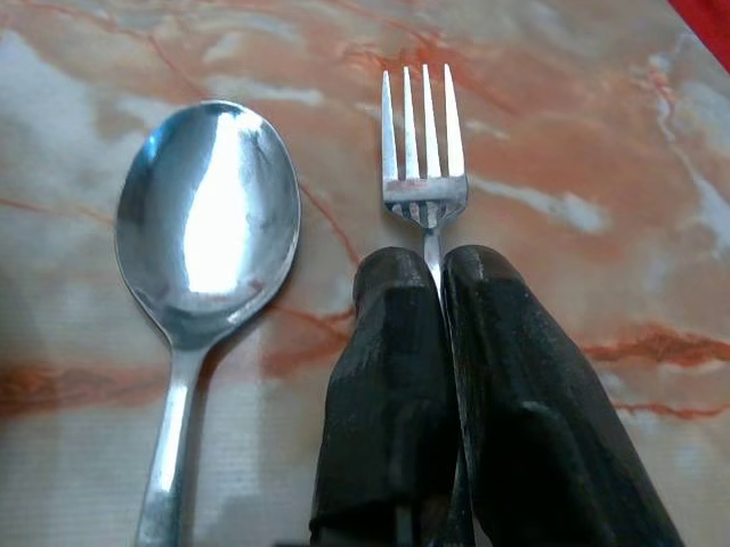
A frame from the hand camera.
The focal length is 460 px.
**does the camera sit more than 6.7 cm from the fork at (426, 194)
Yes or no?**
Yes

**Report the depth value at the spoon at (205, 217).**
12.0 cm

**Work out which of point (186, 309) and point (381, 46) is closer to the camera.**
Point (186, 309)

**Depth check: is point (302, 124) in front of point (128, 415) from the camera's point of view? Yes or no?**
No

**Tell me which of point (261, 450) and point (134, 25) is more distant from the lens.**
Point (134, 25)

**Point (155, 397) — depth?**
9.2 cm

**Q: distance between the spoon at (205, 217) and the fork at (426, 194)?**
6.3 cm

